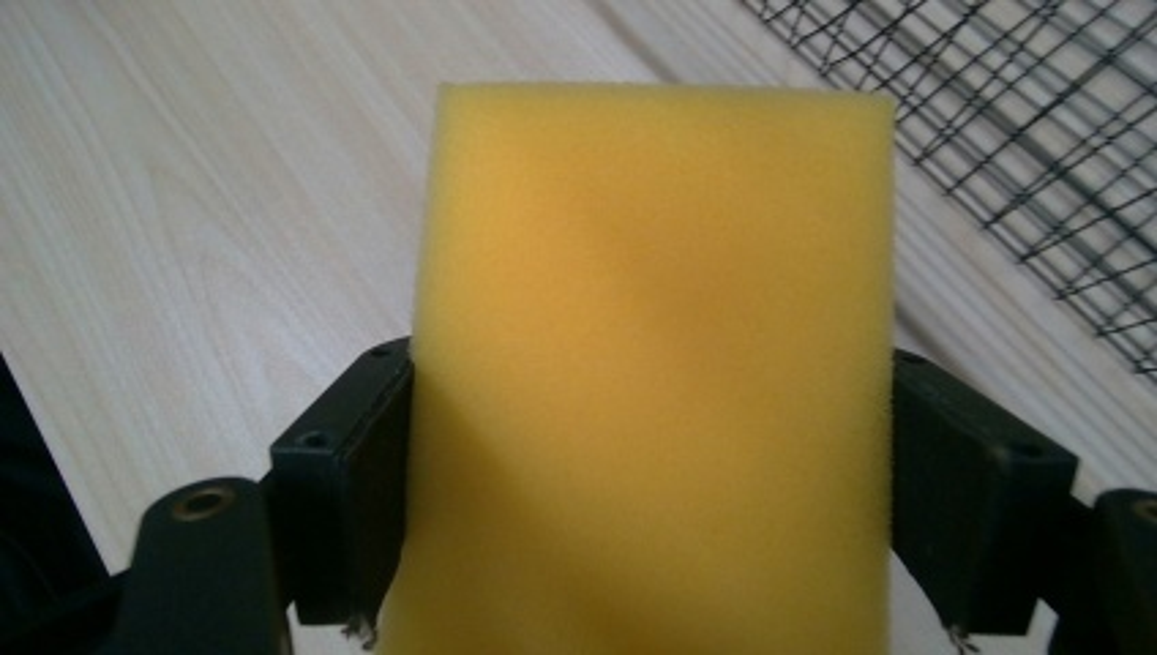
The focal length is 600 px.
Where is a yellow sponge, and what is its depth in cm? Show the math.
Position in the image: (653, 320)
Edges: (419, 368), (888, 374)
Apparent size = √((888 - 419)² + (374 - 368)²) = 469 px
Real size ≈ 6.6 cm
Depth = focal length × real size / apparent size = 600 × 6.6 / 469 = 8.4 cm
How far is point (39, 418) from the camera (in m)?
0.184
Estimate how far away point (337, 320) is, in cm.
18.2
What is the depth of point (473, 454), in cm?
8.2
